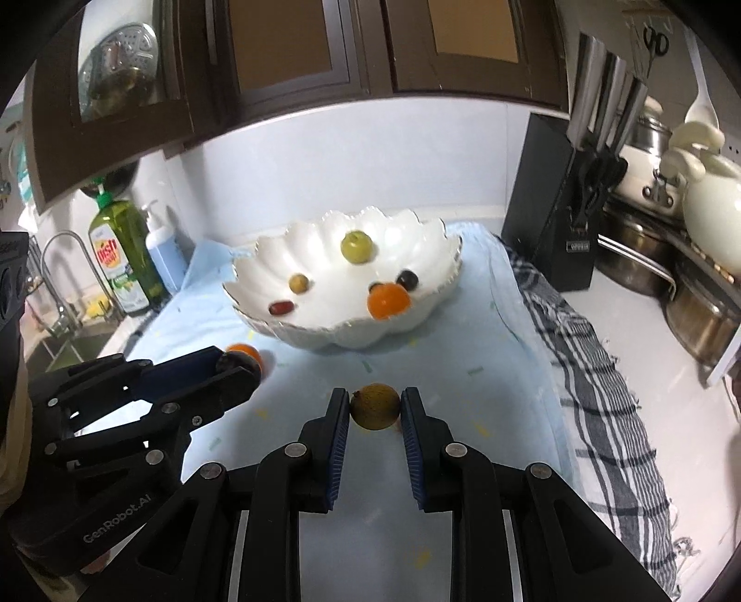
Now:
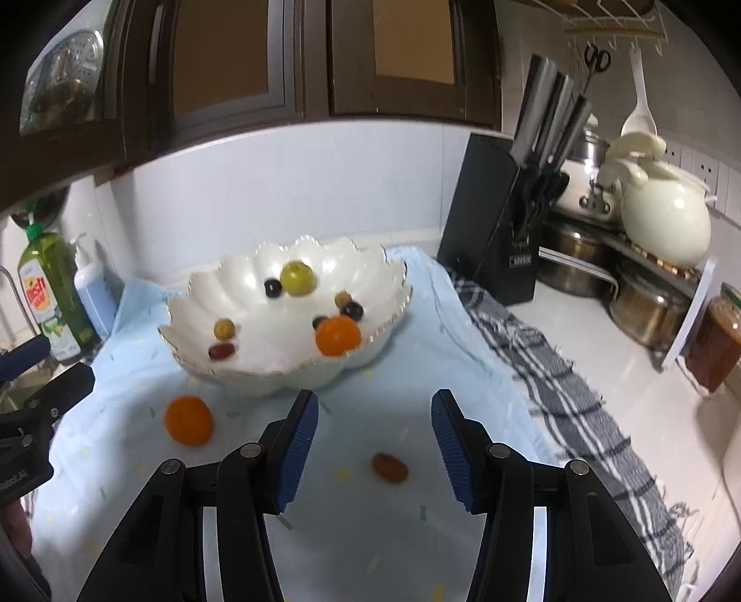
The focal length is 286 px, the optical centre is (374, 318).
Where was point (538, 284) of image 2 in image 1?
[597, 273]
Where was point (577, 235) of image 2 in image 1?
[639, 227]
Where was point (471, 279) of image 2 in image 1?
[529, 261]
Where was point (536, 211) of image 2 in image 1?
[595, 197]
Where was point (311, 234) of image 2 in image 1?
[376, 204]
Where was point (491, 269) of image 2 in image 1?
[548, 252]
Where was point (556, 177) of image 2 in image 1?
[613, 162]
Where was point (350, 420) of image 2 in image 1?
[386, 380]
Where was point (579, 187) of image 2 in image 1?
[642, 176]
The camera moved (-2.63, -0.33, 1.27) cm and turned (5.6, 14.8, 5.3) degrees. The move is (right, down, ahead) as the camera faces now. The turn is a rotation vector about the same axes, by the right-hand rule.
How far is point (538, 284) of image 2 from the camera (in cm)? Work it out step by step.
Same point in image 1: (597, 273)
Lens distortion: too large to triangulate
Estimated depth ≈ 43.5 cm
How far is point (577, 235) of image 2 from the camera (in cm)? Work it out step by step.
Same point in image 1: (639, 227)
Lens distortion: too large to triangulate
Estimated depth ≈ 34.8 cm
